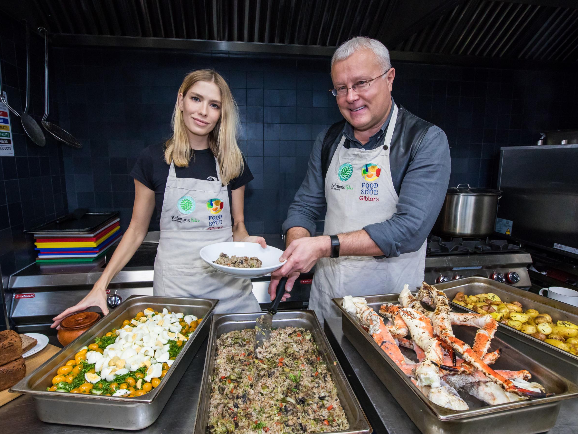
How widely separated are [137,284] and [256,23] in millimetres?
2283

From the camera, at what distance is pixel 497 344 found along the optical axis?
3.73ft

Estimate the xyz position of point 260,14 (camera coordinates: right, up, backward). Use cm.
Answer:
(-23, 158, -272)

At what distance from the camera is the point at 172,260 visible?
199 cm

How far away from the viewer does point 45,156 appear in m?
2.86

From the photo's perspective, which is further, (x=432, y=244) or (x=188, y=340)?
(x=432, y=244)

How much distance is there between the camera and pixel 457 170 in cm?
377

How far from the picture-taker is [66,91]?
3.06 metres

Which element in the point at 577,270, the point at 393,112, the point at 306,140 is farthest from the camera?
the point at 306,140

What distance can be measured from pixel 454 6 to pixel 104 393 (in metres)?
2.58

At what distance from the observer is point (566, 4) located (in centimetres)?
220

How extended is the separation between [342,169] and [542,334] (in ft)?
3.69

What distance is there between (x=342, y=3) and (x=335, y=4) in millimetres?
56

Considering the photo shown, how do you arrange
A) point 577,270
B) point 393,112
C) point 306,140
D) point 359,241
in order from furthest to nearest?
point 306,140 > point 577,270 > point 393,112 > point 359,241

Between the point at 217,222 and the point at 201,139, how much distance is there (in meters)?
0.51

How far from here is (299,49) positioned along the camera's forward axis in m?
3.04

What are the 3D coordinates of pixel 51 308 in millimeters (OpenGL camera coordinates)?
(-1761, -677, -2516)

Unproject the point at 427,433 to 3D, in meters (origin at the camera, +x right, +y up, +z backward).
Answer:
(0.34, -0.53, -0.84)

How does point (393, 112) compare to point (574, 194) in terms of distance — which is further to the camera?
point (574, 194)

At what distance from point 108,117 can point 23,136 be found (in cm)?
72

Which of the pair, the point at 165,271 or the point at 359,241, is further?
the point at 165,271

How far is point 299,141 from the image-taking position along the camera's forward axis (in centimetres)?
343

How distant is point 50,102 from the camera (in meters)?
2.93
